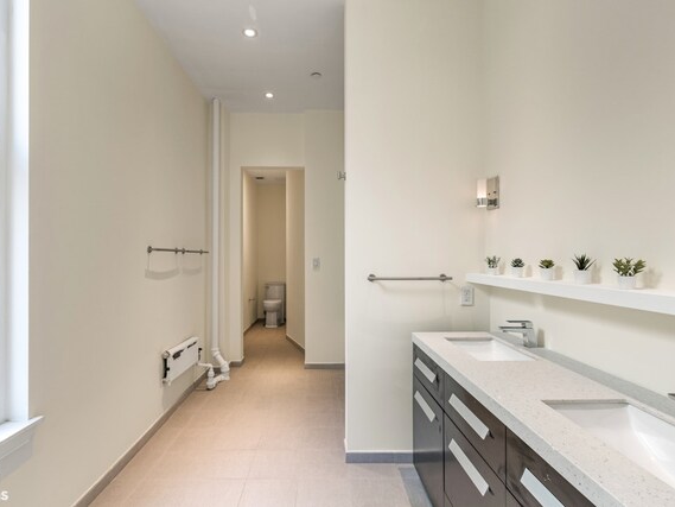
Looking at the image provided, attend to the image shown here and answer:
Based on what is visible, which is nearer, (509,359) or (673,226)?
(673,226)

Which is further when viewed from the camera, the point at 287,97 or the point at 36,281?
the point at 287,97

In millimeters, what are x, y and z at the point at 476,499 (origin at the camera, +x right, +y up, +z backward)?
(475, -841, -1270)

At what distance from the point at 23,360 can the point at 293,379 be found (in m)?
2.73

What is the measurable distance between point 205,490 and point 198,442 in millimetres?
598

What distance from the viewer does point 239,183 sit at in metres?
4.36

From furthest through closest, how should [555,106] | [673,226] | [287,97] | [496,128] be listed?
[287,97] > [496,128] > [555,106] > [673,226]

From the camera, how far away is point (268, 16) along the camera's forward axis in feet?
8.58

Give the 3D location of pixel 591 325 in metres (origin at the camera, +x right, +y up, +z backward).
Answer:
(1.04, -0.30, -1.52)

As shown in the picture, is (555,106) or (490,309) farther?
(490,309)

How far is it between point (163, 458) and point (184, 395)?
1.01 m

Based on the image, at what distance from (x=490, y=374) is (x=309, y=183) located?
332cm

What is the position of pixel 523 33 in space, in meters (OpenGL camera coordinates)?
(0.99, 1.17, -1.98)

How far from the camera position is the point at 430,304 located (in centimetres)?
238

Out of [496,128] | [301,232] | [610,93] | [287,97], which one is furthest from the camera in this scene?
[301,232]

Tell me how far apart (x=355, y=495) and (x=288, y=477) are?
1.36 feet

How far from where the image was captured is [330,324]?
435cm

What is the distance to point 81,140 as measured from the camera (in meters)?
1.89

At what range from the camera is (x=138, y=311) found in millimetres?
2495

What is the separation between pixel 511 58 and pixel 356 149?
1000 millimetres

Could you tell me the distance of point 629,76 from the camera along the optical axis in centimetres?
133

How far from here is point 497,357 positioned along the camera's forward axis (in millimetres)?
2015

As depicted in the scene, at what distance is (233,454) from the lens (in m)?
2.45
